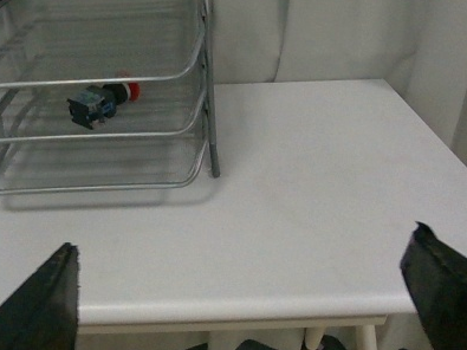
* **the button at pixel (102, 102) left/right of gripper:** left
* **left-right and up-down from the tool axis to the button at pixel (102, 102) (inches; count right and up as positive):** [-4, -6]
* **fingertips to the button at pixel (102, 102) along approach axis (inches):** 15
